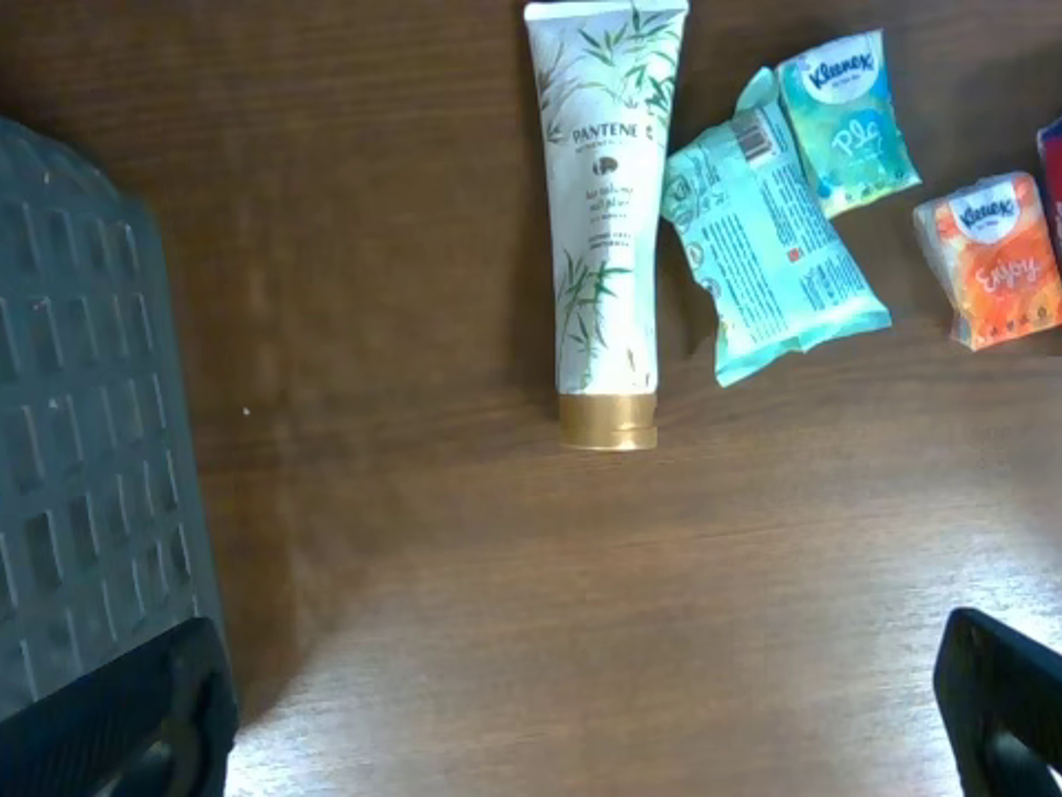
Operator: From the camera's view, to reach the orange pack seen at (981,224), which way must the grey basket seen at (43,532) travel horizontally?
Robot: Right.
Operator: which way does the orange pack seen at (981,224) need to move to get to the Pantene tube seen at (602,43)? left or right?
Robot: Left.
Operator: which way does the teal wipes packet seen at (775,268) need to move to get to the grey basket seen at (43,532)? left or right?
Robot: Left.
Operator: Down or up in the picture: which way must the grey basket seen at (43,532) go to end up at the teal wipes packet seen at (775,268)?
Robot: Up.
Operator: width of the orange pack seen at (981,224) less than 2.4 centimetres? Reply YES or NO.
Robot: NO.
